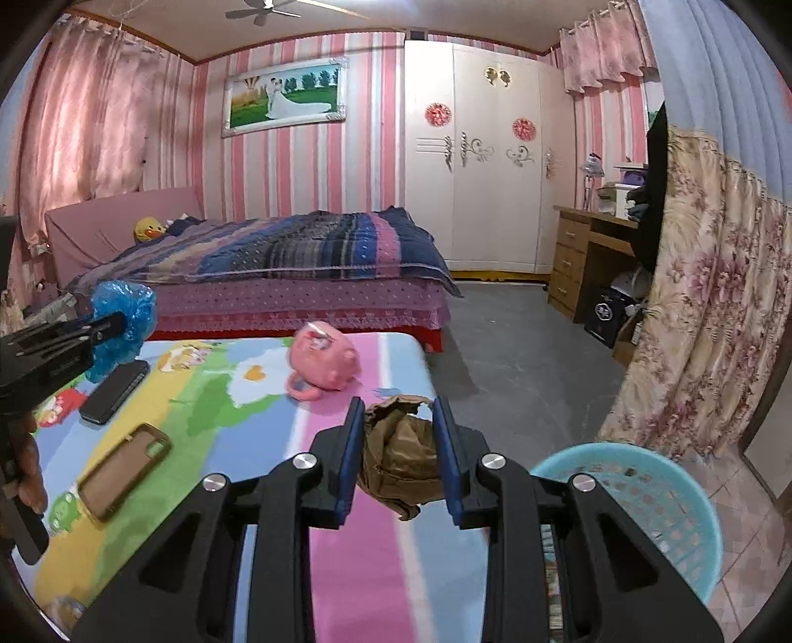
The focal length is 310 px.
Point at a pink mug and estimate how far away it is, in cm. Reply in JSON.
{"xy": [324, 363], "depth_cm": 35.7}
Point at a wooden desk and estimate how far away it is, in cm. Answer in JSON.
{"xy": [588, 257], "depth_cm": 160.7}
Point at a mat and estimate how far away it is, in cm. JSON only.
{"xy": [346, 544], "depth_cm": 19.7}
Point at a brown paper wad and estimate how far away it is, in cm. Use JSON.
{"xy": [400, 454], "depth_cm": 11.9}
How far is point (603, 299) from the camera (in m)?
1.545
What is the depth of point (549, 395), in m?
1.131
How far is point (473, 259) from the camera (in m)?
2.532
